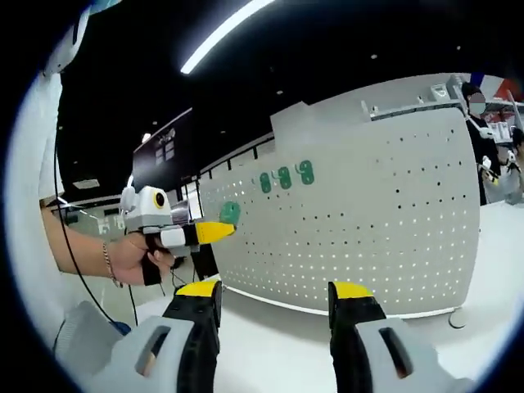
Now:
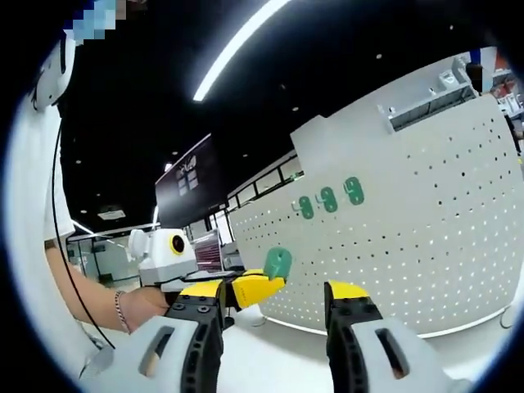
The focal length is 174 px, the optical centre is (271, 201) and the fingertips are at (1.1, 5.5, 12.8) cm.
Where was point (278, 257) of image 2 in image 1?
[230, 209]
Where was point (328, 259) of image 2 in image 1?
[283, 231]
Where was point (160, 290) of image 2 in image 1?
[142, 233]
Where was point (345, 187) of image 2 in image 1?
[297, 167]
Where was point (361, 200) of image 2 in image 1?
[311, 180]
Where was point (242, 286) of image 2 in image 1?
[202, 226]
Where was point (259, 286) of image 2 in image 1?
[215, 229]
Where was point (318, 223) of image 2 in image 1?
[274, 198]
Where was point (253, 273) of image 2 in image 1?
[212, 221]
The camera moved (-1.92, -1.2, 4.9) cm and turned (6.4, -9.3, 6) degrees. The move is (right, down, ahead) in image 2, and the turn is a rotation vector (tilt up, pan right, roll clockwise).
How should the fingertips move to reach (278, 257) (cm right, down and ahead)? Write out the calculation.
In image 1: (230, 209)
Lens distortion: too large to triangulate
Depth by eye: about 16.2 cm
Right of the camera: about 0.6 cm
Down from the camera: about 5.5 cm
From the fingertips = (right, down, depth) - fingertips = (0.6, 5.5, 16.2) - (1.1, 5.5, 12.8) = (-0.5, 0.0, 3.4) cm
Between the fingers? no
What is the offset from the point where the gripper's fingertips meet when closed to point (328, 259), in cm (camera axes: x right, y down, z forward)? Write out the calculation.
In image 1: (283, 231)
Lens distortion: too large to triangulate
Depth by eye: about 30.2 cm
Right of the camera: about 10.7 cm
Down from the camera: about 11.0 cm
From the fingertips = (right, down, depth) - fingertips = (10.7, 11.0, 30.2) - (1.1, 5.5, 12.8) = (9.6, 5.5, 17.4) cm
Between the fingers? no
